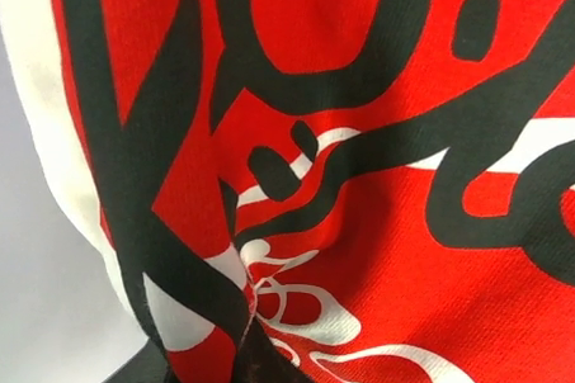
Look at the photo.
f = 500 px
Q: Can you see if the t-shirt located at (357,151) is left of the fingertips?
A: No
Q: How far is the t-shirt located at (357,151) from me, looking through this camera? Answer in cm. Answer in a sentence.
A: The t-shirt located at (357,151) sits about 9.8cm away.
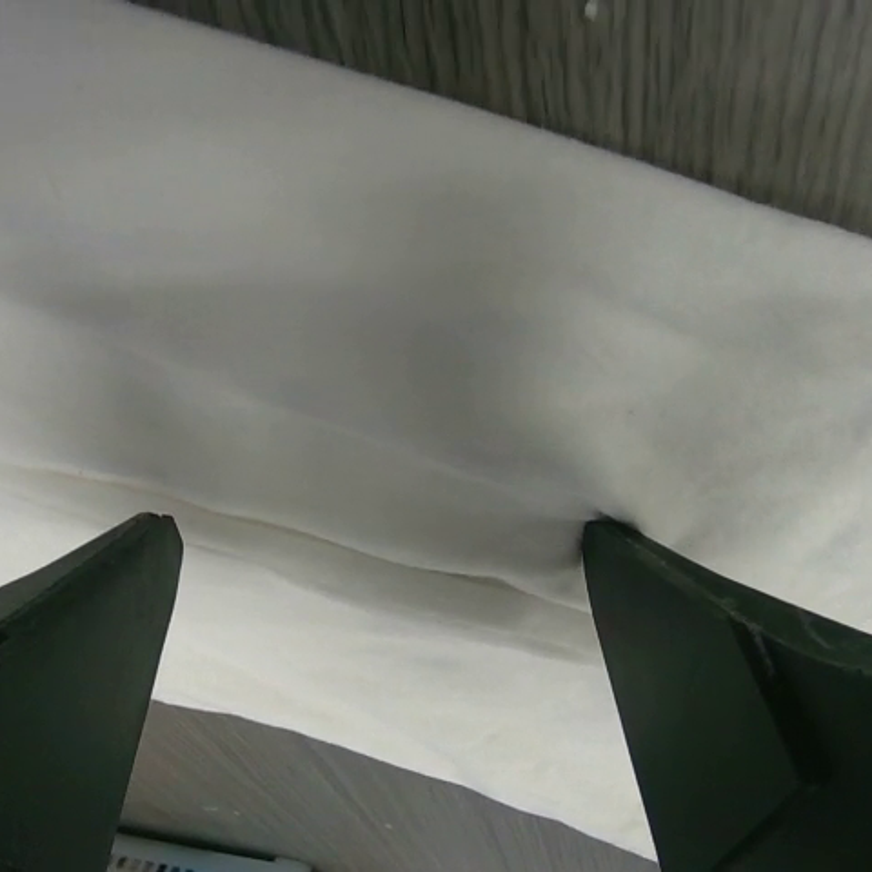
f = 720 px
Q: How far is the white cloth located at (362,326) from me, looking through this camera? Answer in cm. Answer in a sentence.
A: The white cloth located at (362,326) sits about 11.9cm away.
